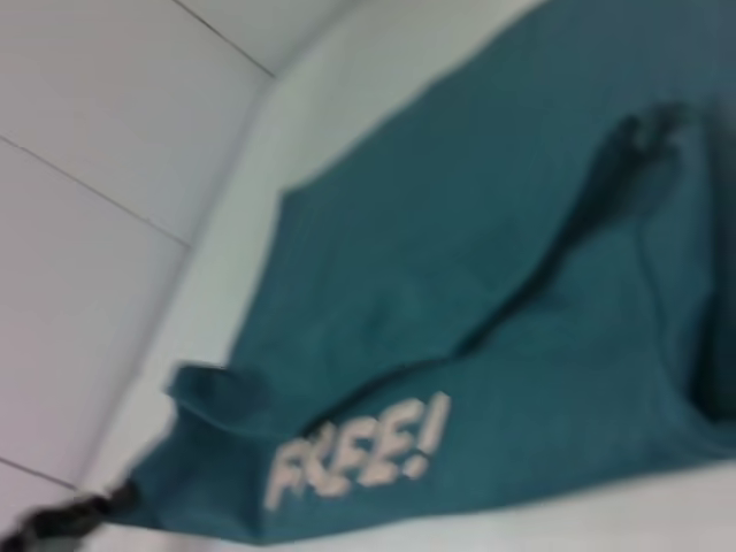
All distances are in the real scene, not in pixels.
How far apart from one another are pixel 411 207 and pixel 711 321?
0.977 ft

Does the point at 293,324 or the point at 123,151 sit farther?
the point at 123,151

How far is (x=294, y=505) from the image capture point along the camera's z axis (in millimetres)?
454

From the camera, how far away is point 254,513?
491mm

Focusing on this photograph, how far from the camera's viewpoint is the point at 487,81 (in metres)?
0.57

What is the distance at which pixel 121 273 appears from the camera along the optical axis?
0.99 metres

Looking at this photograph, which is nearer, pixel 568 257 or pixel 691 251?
pixel 691 251

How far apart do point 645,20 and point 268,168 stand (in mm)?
622

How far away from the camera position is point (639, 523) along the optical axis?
0.26m

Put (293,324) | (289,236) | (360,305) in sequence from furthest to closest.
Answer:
(289,236), (293,324), (360,305)

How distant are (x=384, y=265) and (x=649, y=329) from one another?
260mm

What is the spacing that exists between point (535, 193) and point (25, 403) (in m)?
0.72

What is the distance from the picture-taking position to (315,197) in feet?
2.45

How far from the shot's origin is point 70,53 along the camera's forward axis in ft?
3.40

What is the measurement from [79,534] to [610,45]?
1.706ft

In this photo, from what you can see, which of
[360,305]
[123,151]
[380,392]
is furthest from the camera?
[123,151]

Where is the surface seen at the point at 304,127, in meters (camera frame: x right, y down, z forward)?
(-0.095, -0.205, 0.941)

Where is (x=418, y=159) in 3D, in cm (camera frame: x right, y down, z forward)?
(3.7, -10.2, 59.1)

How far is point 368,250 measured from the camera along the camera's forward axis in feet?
1.87

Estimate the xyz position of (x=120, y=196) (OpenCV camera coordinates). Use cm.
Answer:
(-37.0, -12.0, 101.9)

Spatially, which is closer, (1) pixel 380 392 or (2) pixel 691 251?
(2) pixel 691 251

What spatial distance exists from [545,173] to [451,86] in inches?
8.64

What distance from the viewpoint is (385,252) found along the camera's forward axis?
54.3 centimetres
